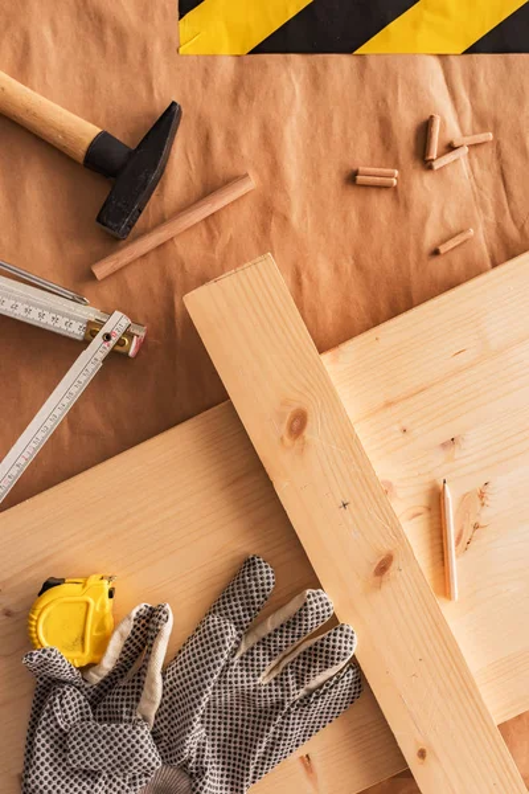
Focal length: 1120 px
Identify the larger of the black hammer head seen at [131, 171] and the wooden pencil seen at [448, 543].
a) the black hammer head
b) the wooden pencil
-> a)
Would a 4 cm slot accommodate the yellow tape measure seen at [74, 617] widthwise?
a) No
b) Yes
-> a)
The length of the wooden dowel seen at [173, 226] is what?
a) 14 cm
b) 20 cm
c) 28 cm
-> a)
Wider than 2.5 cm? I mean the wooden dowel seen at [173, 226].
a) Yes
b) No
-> b)
